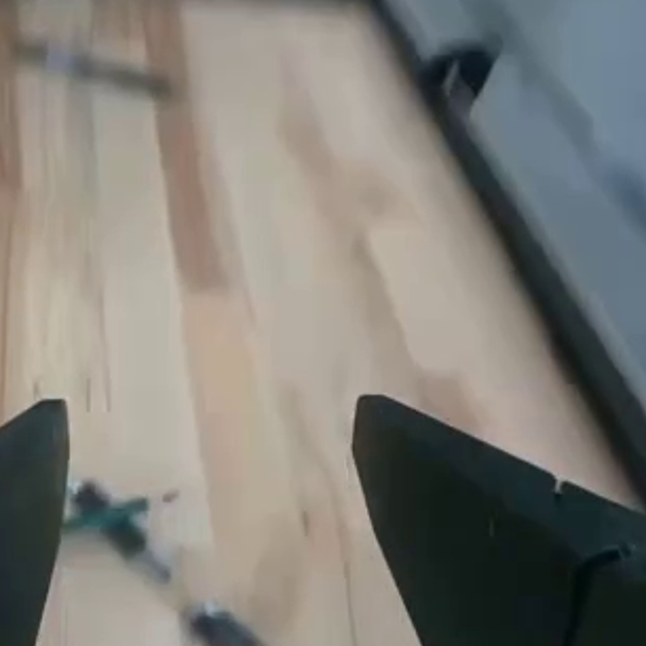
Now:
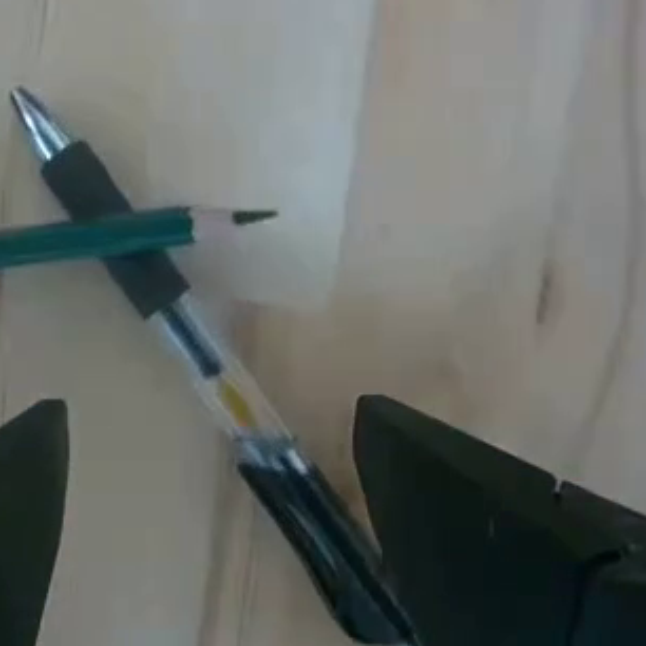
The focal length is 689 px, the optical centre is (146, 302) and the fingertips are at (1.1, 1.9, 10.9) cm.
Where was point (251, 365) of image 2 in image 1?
[186, 572]
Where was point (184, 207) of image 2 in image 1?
[140, 496]
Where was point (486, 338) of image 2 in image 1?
[286, 546]
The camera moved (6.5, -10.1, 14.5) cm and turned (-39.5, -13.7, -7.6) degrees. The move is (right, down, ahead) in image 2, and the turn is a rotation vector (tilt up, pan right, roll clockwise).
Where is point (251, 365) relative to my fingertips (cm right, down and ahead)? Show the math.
Match in image 1: (186, 572)
Lens distortion: small
Without the rotation = (186, 572) rotated by (39.5, 13.7, 7.6) degrees = (356, 92)
Parallax in y = 92 - 365 = -273 px
Pixels from centre = 92 - 302 = -210 px
Depth = (focal length · move down - pixels from centre · move ahead) / parallax = (689 · (-10.1) - (-210) · 14.5) / (-273) = (-6958.9 - (-3045)) / (-273) = -3913.9 / (-273) = 14.3 cm
Right of the camera = (x - centre x) · depth / focal length = (251 - 146) · 14.3 / 689 = 2.2 cm
Down from the camera = (y - centre y) · depth / focal length = (365 - 302) · 14.3 / 689 = 1.3 cm
Offset = (right, down, depth) - fingertips = (2.2, 1.3, 14.3) - (1.1, 1.9, 10.9) = (1.1, -0.6, 3.4) cm
Between the fingers? no
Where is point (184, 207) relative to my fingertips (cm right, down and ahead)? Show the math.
Match in image 1: (140, 496)
Lens distortion: small
Without the rotation = (140, 496) rotated by (39.5, 13.7, 7.6) degrees = (325, 6)
Parallax in y = 6 - 207 = -201 px
Pixels from centre = 6 - 302 = -296 px
Depth = (focal length · move down - pixels from centre · move ahead) / parallax = (689 · (-10.1) - (-296) · 14.5) / (-201) = (-6958.9 - (-4292)) / (-201) = -2666.9 / (-201) = 13.3 cm
Right of the camera = (x - centre x) · depth / focal length = (184 - 146) · 13.3 / 689 = 0.7 cm
Down from the camera = (y - centre y) · depth / focal length = (207 - 302) · 13.3 / 689 = -1.8 cm
Offset = (right, down, depth) - fingertips = (0.7, -1.8, 13.3) - (1.1, 1.9, 10.9) = (-0.4, -3.7, 2.4) cm
Between the fingers? no
